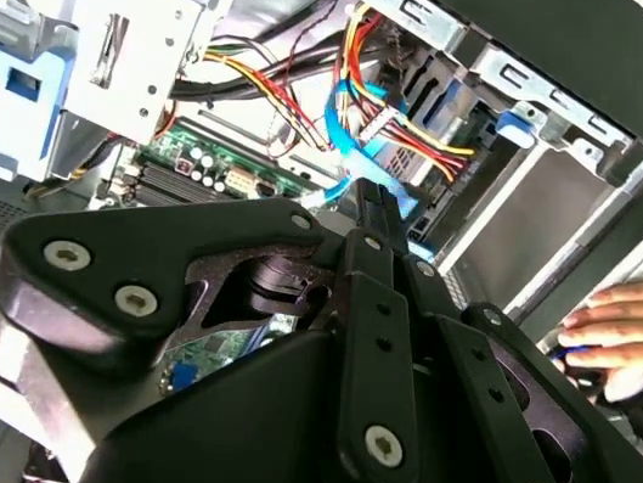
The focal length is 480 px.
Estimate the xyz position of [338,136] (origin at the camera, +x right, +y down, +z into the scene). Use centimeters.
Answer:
(0.7, -4.0, 18.4)

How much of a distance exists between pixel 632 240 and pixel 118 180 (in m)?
0.32

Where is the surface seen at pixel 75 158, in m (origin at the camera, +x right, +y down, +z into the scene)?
(-0.116, -0.039, 0.230)

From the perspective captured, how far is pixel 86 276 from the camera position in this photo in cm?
7.1

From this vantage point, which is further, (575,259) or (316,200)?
(316,200)

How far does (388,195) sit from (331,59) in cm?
14.6

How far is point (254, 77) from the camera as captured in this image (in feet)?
0.91

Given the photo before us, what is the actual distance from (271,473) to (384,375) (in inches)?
0.94

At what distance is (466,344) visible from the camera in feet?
0.31

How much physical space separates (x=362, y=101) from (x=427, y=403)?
148mm

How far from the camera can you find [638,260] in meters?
0.45

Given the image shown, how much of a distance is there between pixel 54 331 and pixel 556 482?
0.252ft

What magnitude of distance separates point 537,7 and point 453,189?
0.08 m

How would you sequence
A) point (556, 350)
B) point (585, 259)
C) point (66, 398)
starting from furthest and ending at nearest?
1. point (556, 350)
2. point (585, 259)
3. point (66, 398)

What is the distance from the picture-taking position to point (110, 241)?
80 millimetres

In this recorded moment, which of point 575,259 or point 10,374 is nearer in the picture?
point 10,374

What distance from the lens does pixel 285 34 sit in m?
0.33

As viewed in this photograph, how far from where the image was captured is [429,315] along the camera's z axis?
10.7cm

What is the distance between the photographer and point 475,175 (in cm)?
22.2

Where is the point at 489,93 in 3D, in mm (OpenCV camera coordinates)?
(76, -67, 216)

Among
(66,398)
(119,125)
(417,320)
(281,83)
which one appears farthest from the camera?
(281,83)

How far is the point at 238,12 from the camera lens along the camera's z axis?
0.32m

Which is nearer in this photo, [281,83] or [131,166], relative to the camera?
[281,83]
